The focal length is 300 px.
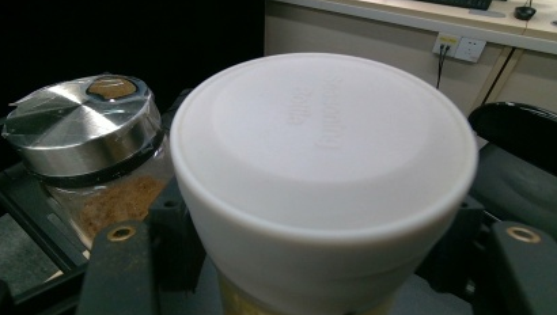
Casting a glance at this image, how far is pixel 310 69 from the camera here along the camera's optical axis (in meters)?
0.08

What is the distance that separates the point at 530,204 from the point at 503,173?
0.502 ft

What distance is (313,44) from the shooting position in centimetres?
190.4

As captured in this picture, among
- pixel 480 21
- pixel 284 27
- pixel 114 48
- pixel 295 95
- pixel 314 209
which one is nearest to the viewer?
pixel 314 209

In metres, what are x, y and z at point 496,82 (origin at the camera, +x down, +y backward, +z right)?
(-0.412, -1.617, 1.191)

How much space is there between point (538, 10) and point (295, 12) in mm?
1293

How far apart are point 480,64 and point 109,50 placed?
1810mm

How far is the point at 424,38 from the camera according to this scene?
162.6cm

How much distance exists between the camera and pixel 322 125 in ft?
0.21

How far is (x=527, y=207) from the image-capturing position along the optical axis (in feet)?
3.29

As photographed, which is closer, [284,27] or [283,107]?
[283,107]

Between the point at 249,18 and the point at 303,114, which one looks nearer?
the point at 303,114

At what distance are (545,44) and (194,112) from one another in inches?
75.10

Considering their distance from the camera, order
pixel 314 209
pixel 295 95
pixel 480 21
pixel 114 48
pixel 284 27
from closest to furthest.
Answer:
pixel 314 209
pixel 295 95
pixel 114 48
pixel 480 21
pixel 284 27

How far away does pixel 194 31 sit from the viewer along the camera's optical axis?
57.40 inches

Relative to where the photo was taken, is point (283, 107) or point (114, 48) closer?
point (283, 107)

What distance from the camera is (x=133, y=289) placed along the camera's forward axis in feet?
0.17

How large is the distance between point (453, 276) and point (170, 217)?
0.244 feet

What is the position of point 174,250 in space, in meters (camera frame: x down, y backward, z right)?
(0.024, -0.074, -0.026)

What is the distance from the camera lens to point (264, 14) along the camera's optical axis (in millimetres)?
1852

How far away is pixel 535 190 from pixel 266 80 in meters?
1.34

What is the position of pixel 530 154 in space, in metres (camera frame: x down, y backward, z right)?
(-0.010, -0.906, 0.768)

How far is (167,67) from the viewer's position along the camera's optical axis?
140.3cm
